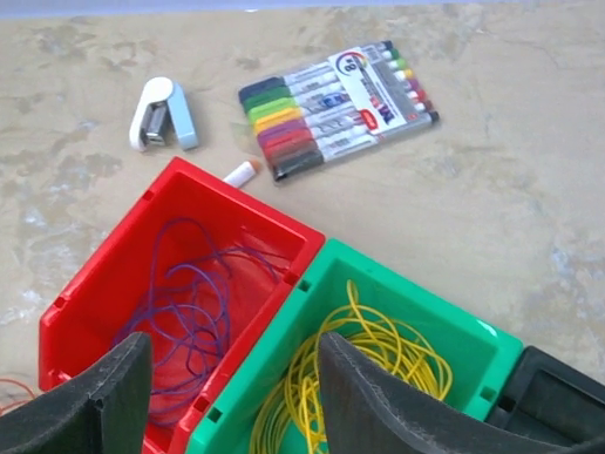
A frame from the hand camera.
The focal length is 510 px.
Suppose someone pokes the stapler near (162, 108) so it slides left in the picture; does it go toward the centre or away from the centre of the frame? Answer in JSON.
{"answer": "away from the centre"}
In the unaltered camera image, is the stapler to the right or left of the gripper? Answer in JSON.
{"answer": "left"}
